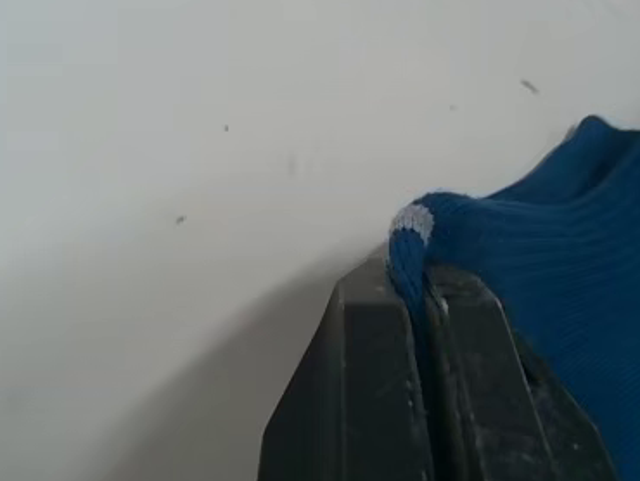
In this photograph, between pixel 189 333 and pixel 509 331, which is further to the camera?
pixel 189 333

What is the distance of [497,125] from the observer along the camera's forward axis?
19.5 centimetres

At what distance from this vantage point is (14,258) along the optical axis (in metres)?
0.11

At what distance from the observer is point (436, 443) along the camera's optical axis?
0.207ft

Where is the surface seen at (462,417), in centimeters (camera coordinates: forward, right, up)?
(6.1, 1.3, -1.6)

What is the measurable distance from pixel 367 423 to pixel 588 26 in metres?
0.27

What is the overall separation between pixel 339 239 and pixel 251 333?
32mm

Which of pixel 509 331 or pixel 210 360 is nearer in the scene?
pixel 509 331

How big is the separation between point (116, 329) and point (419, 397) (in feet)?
0.22

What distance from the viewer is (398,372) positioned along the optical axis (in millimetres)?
65

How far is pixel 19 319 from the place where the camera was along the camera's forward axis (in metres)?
0.11

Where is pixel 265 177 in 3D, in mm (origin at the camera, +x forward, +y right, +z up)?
(147, -12, 14)

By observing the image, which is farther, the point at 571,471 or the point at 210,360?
the point at 210,360

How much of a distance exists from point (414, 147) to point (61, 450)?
109mm

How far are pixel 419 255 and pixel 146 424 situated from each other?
0.177 feet

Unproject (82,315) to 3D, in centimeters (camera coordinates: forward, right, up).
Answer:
(11.4, -3.9, -1.2)

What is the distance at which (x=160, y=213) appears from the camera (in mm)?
131

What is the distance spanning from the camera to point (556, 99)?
0.23 metres

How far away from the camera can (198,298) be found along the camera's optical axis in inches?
4.91

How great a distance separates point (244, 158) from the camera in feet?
0.48

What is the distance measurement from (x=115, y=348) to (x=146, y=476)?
0.02 meters
